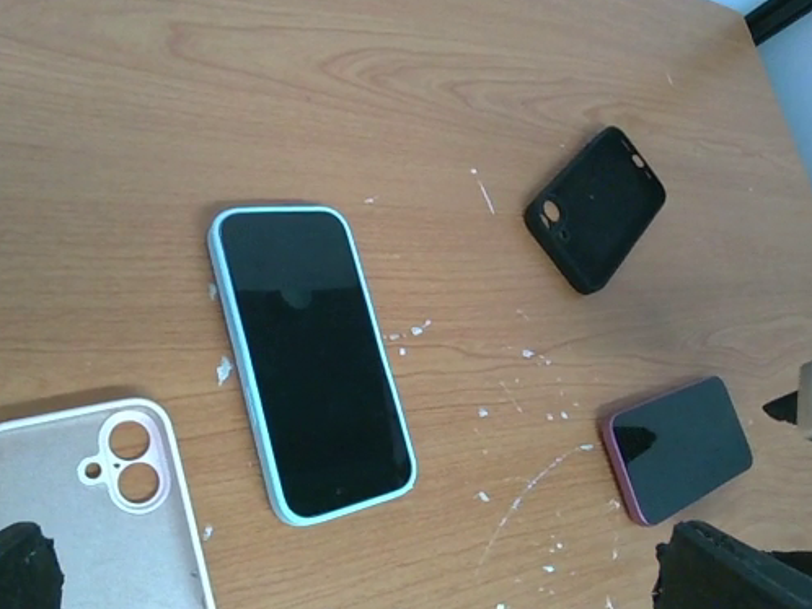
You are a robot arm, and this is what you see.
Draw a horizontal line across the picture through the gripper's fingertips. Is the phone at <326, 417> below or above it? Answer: Above
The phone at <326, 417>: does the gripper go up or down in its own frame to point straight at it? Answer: Down
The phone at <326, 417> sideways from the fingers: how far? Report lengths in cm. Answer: Left: 1.4 centimeters
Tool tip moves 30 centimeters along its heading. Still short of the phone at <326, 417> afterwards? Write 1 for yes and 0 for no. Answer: 0
